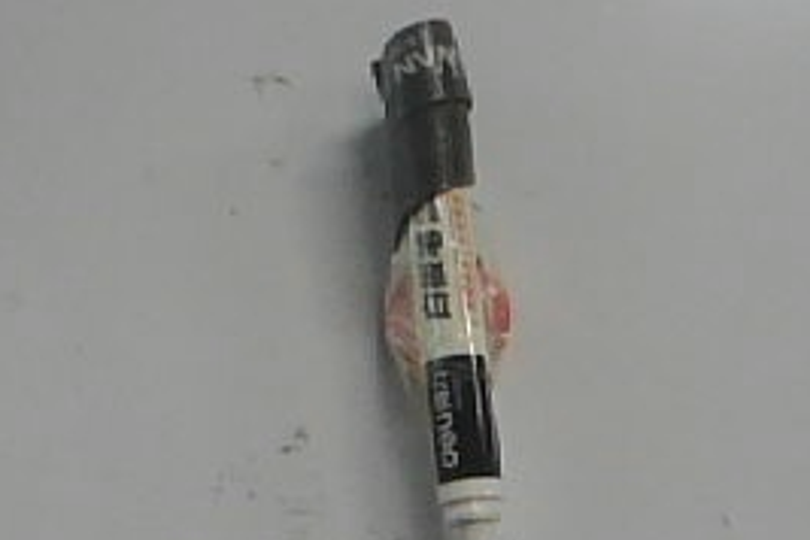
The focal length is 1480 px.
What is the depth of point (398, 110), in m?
0.345
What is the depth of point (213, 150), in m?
0.369
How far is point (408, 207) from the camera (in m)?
0.340
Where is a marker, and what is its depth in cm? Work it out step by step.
Position in the image: (447, 313)
Edge pixels: (387, 297), (506, 291)
Size in the image = √((506 − 387)² + (297 − 291)²) = 119 px
True size ≈ 2.8 cm
Depth = focal length × true size ÷ size in the image = 1480 × 2.8 ÷ 119 = 34.8 cm
